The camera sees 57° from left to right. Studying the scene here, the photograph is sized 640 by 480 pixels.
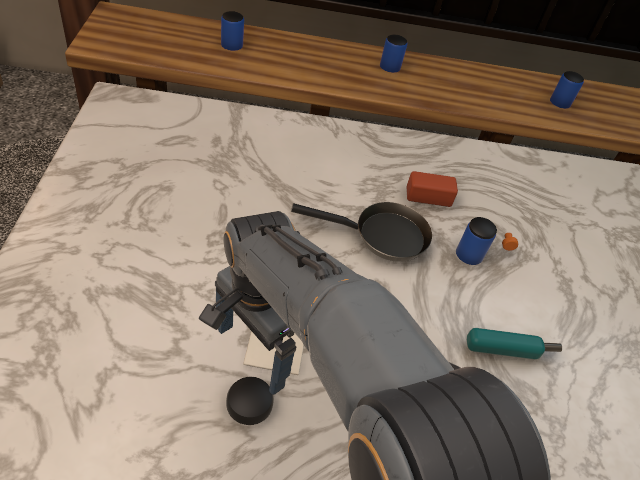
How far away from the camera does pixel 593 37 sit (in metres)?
1.98

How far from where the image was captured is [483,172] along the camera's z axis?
5.341 feet

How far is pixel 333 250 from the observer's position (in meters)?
1.36

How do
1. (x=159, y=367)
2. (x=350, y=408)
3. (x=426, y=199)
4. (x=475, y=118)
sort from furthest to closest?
1. (x=475, y=118)
2. (x=426, y=199)
3. (x=159, y=367)
4. (x=350, y=408)

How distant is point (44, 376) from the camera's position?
1.06 meters

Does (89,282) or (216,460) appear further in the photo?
(89,282)

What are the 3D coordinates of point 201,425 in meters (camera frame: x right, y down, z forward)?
(-0.211, 0.330, 1.039)

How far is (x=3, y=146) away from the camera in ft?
8.17

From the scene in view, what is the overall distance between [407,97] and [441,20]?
1.288ft

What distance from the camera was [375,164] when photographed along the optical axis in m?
1.58

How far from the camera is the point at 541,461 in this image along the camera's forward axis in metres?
0.34

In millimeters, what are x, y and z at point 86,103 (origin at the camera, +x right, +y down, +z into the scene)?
(-634, -371, 1586)

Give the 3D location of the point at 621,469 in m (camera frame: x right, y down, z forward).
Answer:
(0.566, 0.431, 1.096)

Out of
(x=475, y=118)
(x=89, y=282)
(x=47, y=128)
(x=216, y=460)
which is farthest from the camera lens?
(x=47, y=128)

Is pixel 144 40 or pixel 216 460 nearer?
pixel 216 460

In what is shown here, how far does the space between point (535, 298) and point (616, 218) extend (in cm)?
42.7

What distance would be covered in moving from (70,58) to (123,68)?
0.15 m

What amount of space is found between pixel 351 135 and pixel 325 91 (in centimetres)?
16.7

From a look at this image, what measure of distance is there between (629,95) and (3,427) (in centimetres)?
200.0

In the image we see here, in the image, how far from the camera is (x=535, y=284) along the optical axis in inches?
54.17

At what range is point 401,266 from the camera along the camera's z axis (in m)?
1.35

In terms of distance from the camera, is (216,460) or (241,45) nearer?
(216,460)

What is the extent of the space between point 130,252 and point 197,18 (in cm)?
96.1
